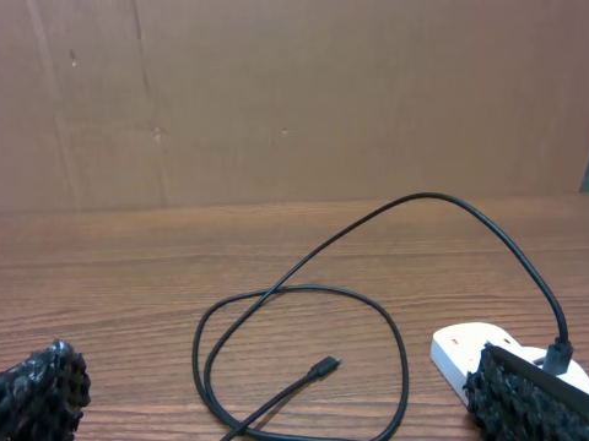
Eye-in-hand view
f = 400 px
[INFO] lateral gap to the connector @ [328, 365]: right 3cm
[INFO] end effector to the connector @ [328, 365] axial: 17cm
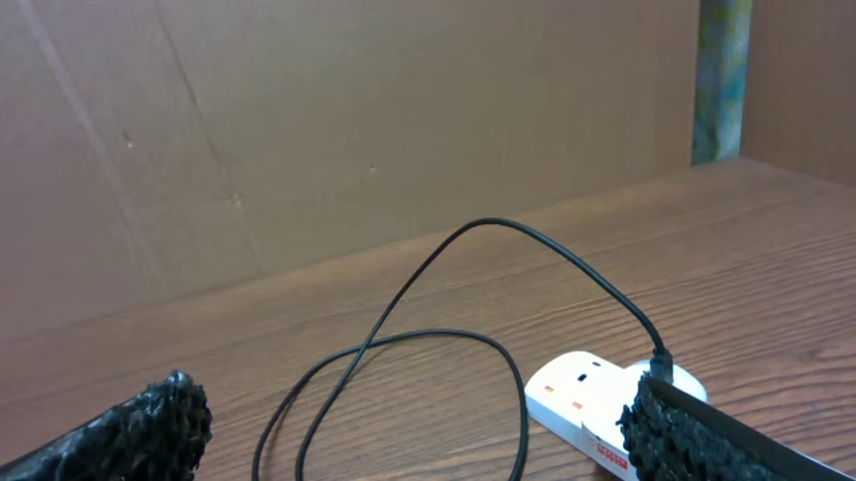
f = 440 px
[INFO] lateral gap to the white adapter @ [581, 389]: right 10cm
[INFO] end effector to the white adapter @ [581, 389] axial: 15cm
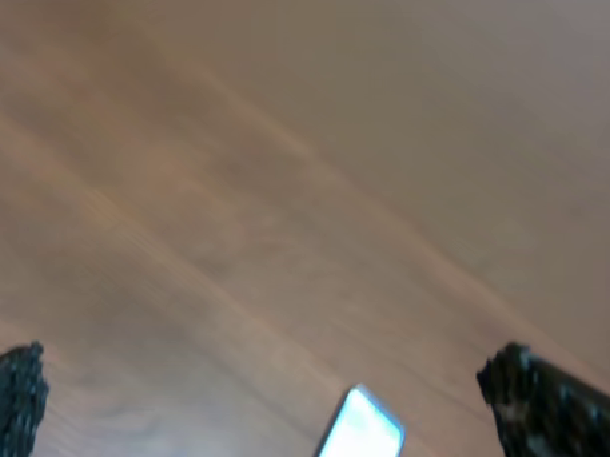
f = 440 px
[INFO] lateral gap to the phone @ [365, 434]: right 12cm
[INFO] end effector to the phone @ [365, 434] axial: 23cm
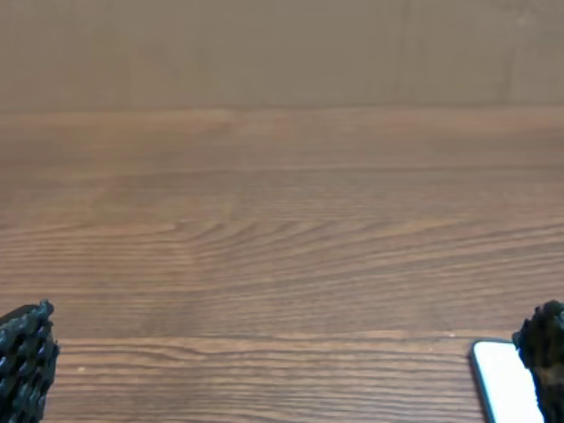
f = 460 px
[INFO] lateral gap to the phone @ [504, 378]: right 13cm
[INFO] end effector to the phone @ [504, 378] axial: 12cm
